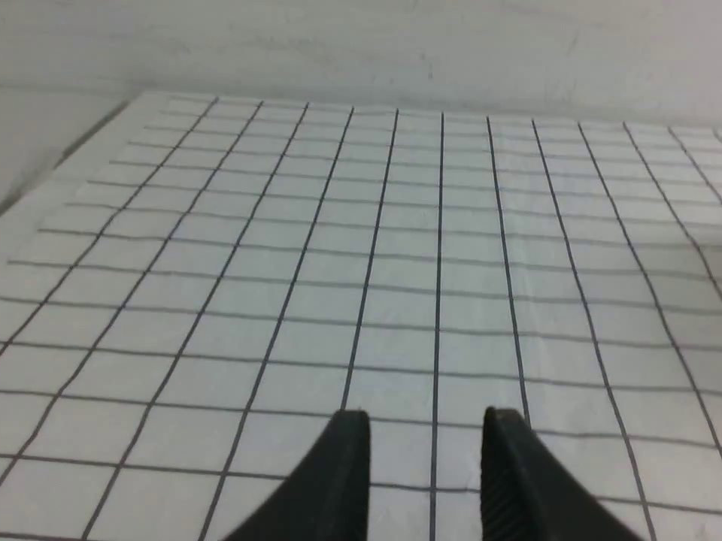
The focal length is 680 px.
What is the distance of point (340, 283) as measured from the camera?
16.60 inches

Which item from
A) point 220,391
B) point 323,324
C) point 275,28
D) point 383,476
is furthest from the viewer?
point 275,28

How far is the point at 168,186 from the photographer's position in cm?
52.0

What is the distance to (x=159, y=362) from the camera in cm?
35.7

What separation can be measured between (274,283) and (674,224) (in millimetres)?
300

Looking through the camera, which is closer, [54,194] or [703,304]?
[703,304]

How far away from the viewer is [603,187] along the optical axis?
0.547m

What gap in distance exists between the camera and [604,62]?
702mm

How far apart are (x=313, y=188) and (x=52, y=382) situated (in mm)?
248

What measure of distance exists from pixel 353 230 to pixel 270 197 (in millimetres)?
76

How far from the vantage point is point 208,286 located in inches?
16.32

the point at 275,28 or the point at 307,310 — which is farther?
the point at 275,28

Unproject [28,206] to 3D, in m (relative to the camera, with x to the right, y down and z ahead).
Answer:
(-0.230, -0.044, 0.489)

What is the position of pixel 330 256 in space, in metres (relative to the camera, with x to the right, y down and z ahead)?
(-0.020, -0.009, 0.447)

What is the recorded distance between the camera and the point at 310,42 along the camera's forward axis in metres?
0.701

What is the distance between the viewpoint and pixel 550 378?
1.162ft

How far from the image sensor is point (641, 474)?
0.302 meters

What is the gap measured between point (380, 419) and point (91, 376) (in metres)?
0.146

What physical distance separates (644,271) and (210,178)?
12.89 inches

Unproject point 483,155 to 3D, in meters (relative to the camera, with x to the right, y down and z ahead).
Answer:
(0.108, -0.102, 0.594)

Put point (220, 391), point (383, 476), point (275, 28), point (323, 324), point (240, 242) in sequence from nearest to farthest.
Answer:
1. point (383, 476)
2. point (220, 391)
3. point (323, 324)
4. point (240, 242)
5. point (275, 28)

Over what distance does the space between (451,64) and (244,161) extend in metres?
0.272

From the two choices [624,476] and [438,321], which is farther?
[438,321]
